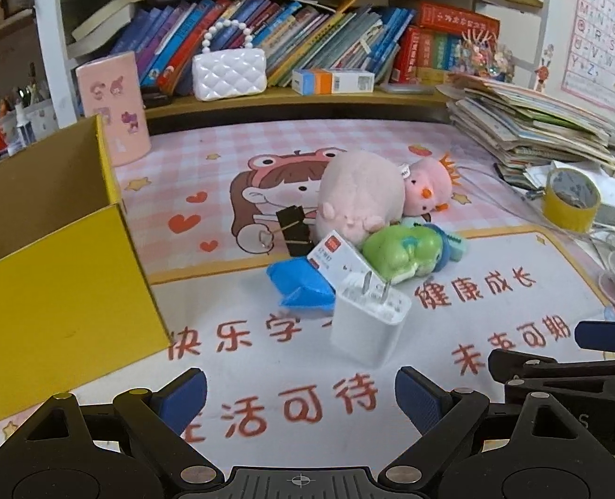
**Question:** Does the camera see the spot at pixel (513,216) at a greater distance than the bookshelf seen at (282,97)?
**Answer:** No

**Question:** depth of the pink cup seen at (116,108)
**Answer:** Approximately 40.1 cm

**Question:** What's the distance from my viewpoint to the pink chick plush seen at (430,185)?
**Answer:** Approximately 34.0 cm

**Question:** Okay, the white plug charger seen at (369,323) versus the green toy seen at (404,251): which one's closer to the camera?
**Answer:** The white plug charger

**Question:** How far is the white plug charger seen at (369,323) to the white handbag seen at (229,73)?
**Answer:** Approximately 50.4 cm

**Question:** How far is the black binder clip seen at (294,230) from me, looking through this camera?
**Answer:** Approximately 28.8 cm

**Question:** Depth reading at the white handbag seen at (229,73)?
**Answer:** Approximately 52.8 cm

